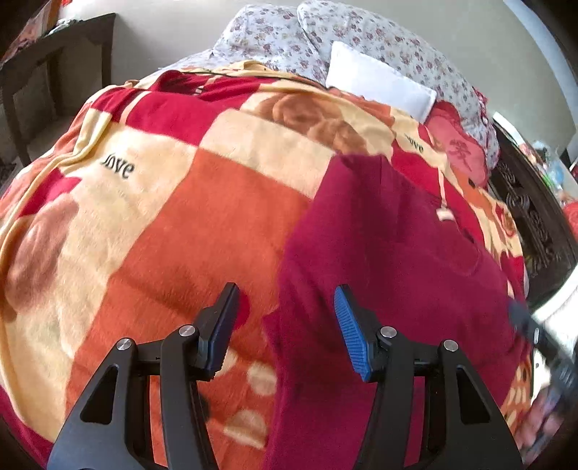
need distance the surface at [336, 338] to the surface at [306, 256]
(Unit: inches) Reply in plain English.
Going straight from the surface at [336, 338] to the surface at [306, 256] covers 2.4 inches.
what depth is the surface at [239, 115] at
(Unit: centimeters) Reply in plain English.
Relative to the camera, the surface at [239, 115] sits at a depth of 20.9 centimeters.
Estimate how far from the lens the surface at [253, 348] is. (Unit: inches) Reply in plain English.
The range from the camera to the surface at [253, 348] is 5.6 inches.
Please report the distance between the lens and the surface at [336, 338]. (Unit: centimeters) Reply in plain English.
In camera coordinates, the surface at [336, 338] has a depth of 14.1 centimeters.
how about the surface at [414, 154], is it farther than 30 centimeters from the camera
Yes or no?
yes
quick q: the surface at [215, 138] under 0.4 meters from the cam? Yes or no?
yes
